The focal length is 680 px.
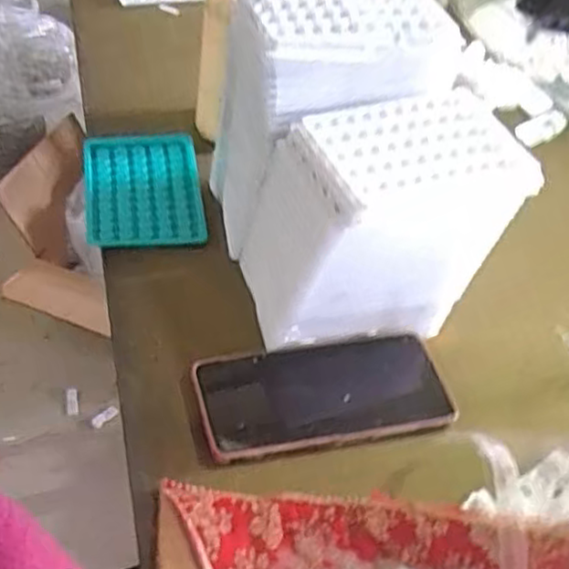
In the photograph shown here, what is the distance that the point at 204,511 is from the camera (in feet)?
1.28

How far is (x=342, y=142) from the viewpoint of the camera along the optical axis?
450 mm

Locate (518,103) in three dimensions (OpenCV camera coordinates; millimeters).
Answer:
(213, -163, 749)

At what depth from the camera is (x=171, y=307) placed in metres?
0.50

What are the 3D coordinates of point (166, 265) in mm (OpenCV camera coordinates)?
(-92, -14, 532)

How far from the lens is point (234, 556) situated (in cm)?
37.6

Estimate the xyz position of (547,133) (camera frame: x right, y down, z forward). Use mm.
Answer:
(230, -129, 716)

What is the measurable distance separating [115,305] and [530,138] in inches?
16.40

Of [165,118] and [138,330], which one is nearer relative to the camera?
[138,330]

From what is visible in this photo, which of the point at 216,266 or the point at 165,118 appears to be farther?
the point at 165,118

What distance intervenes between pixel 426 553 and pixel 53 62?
1.44 metres

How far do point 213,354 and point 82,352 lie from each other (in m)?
0.87

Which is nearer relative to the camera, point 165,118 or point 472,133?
point 472,133

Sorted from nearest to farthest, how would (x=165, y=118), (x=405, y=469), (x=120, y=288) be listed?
1. (x=405, y=469)
2. (x=120, y=288)
3. (x=165, y=118)

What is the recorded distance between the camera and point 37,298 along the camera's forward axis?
1.11 meters

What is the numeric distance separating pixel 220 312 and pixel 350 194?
129mm

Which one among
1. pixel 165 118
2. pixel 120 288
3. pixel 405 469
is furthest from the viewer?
pixel 165 118

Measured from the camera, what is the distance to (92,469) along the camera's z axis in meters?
1.20

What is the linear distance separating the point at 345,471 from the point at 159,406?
12.9 centimetres

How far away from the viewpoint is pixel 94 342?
1.28 meters

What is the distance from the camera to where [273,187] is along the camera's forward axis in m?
0.48

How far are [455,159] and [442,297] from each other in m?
0.09

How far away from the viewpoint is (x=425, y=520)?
15.29 inches
